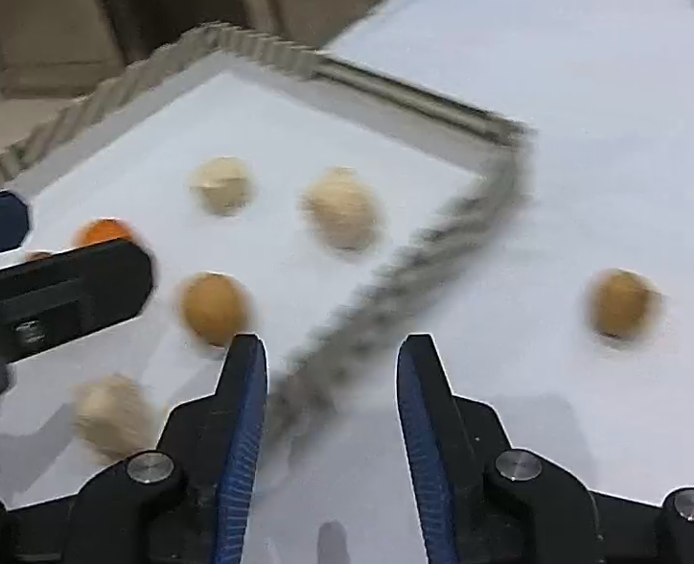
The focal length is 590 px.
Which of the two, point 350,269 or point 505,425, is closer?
point 505,425

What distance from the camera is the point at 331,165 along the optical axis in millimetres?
288

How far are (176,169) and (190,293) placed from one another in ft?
0.372

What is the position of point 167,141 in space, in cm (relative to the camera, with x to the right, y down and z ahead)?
(-10.4, -7.9, 32.3)

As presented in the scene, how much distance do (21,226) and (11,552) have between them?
0.129 metres

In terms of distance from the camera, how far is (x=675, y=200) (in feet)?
0.790

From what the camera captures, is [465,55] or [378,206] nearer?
[378,206]

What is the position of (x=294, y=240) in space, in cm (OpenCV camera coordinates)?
(-2.3, -1.8, 25.8)

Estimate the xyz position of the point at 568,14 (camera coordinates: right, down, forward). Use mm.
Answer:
(157, -180, 360)

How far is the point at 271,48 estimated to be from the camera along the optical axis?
1.043ft

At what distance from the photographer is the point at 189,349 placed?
22.7cm

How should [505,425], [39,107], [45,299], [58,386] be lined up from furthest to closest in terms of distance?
1. [39,107]
2. [58,386]
3. [505,425]
4. [45,299]

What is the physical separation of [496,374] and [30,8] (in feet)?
7.199

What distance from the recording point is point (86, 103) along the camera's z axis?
30.6 cm

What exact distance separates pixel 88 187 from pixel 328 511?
22.4cm

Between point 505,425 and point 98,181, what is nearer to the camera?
point 505,425

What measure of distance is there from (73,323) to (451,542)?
0.081 meters

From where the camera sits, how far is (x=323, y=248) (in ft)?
0.827

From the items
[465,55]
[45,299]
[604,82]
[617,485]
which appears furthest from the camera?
[465,55]

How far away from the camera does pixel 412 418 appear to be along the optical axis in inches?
4.17

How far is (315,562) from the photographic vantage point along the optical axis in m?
0.171

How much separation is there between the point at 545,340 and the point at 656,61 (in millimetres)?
218

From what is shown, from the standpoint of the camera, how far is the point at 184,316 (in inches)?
8.54
